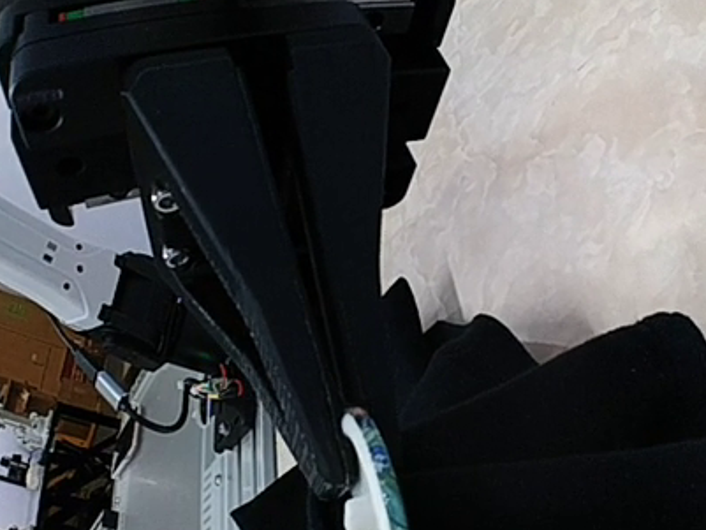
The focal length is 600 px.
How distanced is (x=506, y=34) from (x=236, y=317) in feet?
0.960

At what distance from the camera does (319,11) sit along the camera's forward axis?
0.112m

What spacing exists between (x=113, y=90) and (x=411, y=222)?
0.277 metres

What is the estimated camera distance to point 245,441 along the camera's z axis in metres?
0.475

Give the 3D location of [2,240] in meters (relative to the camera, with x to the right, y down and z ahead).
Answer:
(-0.257, -0.018, 0.389)

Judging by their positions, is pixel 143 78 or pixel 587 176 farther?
pixel 587 176

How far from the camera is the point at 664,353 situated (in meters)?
0.153

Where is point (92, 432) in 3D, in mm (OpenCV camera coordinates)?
(-1688, 1081, 3539)

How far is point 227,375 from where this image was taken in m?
0.486

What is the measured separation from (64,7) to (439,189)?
0.272 m

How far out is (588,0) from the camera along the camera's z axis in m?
0.283

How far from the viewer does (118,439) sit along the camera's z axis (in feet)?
3.014

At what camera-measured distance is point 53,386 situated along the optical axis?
467.0 cm

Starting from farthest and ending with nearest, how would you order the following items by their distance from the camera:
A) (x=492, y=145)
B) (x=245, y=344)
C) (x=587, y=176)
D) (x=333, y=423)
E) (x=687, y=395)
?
(x=492, y=145)
(x=587, y=176)
(x=687, y=395)
(x=245, y=344)
(x=333, y=423)

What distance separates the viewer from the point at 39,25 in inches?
3.95

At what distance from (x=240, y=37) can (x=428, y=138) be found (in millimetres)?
291

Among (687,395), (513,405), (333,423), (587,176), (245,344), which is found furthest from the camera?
(587,176)

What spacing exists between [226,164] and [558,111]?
0.227 meters

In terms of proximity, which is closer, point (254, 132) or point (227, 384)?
point (254, 132)

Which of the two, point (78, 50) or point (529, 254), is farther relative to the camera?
point (529, 254)

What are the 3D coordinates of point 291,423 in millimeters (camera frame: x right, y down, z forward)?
(-10, 26, 98)

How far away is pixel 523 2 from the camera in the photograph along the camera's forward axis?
1.109 feet

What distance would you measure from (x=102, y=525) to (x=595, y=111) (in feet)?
2.820
